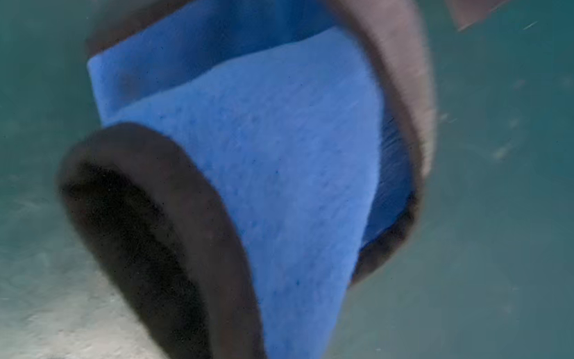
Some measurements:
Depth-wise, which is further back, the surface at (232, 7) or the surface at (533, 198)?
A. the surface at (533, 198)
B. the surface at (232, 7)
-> A
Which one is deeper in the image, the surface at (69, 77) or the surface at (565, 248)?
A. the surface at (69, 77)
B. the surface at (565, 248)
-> B
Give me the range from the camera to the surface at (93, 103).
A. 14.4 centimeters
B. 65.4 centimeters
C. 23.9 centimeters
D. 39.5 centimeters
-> C
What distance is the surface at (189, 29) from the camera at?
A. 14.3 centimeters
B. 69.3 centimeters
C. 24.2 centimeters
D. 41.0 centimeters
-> C
